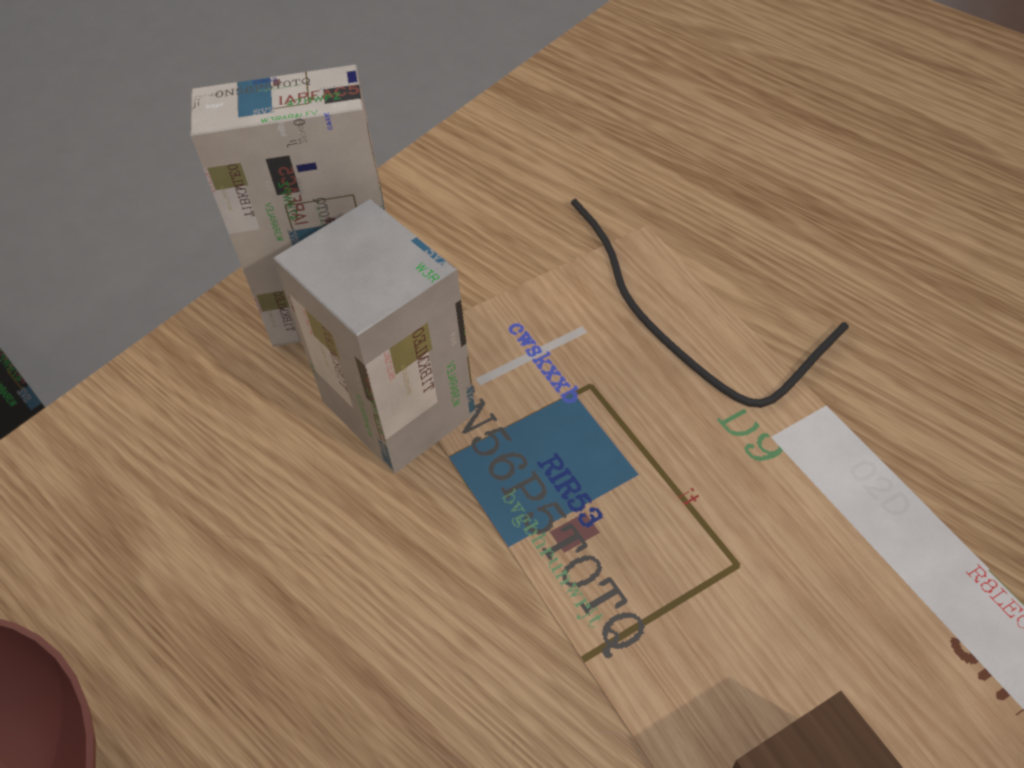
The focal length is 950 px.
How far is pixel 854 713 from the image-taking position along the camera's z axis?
1.341 ft

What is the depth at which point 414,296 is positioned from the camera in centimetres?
46.7

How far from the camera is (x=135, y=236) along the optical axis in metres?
2.051

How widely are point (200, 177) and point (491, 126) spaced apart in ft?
5.233

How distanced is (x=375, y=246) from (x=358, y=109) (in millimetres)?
71

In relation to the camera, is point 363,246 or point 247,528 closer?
point 363,246

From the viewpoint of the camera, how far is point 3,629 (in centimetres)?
45.9

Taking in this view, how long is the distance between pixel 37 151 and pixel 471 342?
2.028 m

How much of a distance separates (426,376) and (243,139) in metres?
0.155

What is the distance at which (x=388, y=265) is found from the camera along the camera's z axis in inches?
18.88

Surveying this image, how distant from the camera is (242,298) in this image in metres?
0.647

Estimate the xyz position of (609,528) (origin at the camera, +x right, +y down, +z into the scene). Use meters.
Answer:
(0.054, 0.080, 0.528)

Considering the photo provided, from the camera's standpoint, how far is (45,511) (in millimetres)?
553

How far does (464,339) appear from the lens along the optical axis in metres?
0.520

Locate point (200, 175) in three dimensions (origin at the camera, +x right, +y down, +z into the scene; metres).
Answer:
(-0.708, -0.474, 2.162)

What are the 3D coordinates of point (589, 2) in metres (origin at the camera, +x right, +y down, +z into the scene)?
(0.205, -1.008, 2.511)

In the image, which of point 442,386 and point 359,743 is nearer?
point 359,743

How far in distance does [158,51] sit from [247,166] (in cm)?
223.6

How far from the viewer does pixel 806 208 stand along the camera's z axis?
2.214 ft

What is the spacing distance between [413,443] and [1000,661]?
326mm
